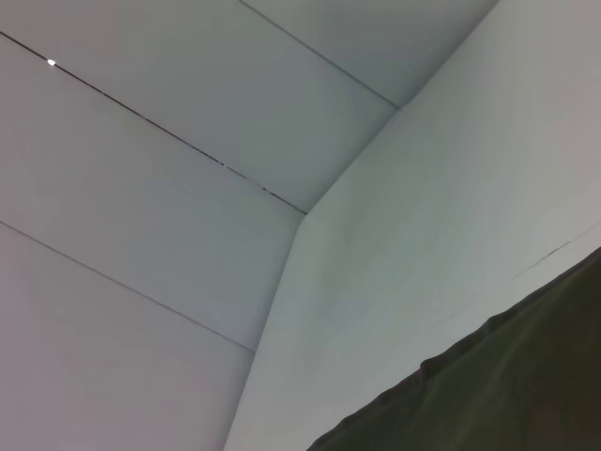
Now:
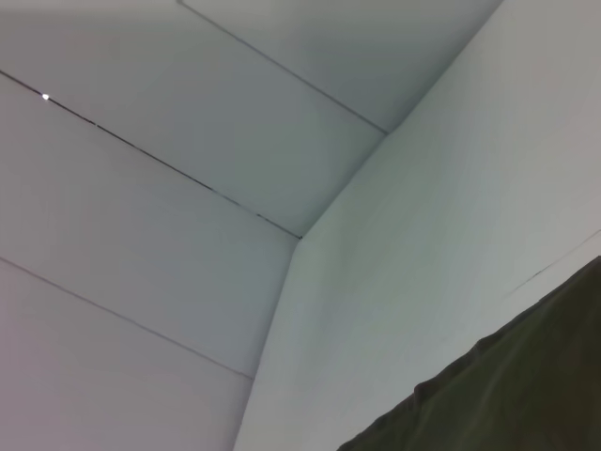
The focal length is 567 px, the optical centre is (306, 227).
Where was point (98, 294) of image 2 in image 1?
[100, 263]
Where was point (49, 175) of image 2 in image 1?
[53, 141]
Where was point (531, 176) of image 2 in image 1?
[544, 155]
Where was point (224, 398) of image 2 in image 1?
[225, 370]
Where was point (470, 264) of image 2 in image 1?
[477, 244]
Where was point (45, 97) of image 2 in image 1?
[51, 62]
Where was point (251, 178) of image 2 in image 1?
[257, 150]
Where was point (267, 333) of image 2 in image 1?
[269, 307]
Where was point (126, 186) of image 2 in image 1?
[130, 155]
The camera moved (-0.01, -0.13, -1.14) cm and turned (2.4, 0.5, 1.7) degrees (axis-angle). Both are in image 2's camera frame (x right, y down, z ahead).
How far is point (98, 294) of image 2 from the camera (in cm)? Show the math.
Same point in image 1: (100, 263)
Lens distortion: small
Corrected for the turn = (100, 263) rotated by (-2.4, -0.5, -1.7) degrees = (95, 293)
Disparity in x = 95 − 98 = -3 px, too small to triangulate
Depth by eye ≈ 105.7 cm
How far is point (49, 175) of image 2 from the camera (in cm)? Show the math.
Same point in image 1: (53, 141)
Lens distortion: small
Corrected for the turn = (53, 141) rotated by (-2.4, -0.5, -1.7) degrees = (46, 172)
Disparity in x = 46 − 49 = -3 px, too small to triangulate
Depth by eye ≈ 114.9 cm
